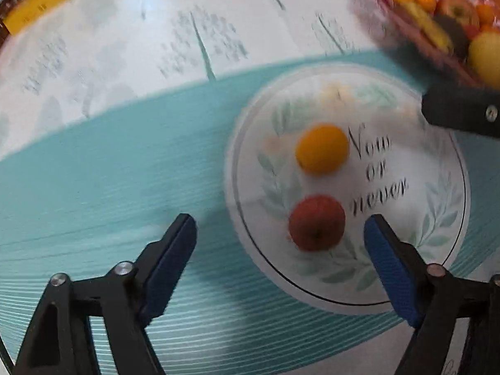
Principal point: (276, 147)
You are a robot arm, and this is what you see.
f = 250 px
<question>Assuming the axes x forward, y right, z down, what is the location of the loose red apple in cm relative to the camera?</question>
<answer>(13.2, 2.2, 3.9)</answer>
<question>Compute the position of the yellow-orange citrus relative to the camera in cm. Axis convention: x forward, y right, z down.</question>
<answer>(15.6, 2.8, -0.1)</answer>
